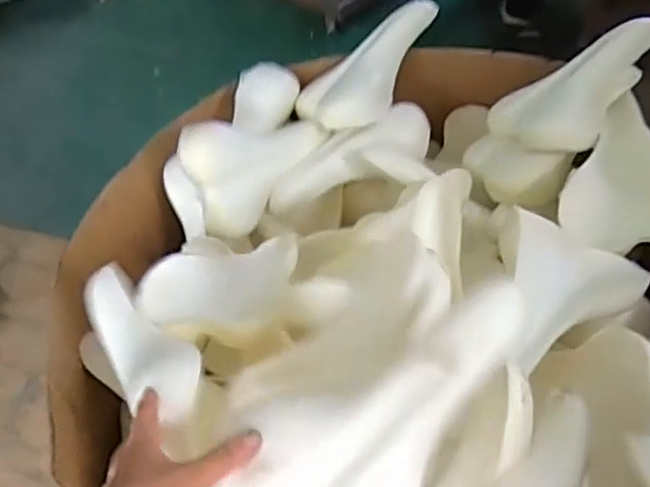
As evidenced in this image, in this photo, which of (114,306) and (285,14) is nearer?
(114,306)

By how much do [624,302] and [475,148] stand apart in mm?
338

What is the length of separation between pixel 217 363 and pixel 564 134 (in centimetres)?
52.6

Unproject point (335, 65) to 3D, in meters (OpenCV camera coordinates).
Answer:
(0.017, -0.271, 1.024)

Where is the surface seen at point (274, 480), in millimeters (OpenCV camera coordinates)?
(-36, 168, 483)

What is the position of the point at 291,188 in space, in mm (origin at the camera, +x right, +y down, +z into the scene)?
(-48, -78, 958)

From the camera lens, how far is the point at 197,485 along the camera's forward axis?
446 mm

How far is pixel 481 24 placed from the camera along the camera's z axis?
89.82 inches

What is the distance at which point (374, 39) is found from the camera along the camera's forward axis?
0.997 metres

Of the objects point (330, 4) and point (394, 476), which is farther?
point (330, 4)

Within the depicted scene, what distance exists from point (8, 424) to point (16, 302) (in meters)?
0.380

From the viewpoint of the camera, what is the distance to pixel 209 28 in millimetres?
2348

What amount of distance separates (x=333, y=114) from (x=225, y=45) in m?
1.446

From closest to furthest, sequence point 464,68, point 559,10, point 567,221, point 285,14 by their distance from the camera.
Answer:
point 567,221
point 464,68
point 559,10
point 285,14

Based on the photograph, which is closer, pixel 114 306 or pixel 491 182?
pixel 114 306

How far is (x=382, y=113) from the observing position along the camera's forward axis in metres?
0.983

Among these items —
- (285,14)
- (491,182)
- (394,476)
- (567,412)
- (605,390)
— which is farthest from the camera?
(285,14)

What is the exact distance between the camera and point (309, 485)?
0.477m

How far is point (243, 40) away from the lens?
90.21 inches

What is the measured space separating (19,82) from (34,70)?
9.5cm

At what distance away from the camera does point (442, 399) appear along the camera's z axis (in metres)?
0.458

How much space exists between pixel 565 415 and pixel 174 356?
1.140 ft

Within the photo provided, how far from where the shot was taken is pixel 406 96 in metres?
1.072
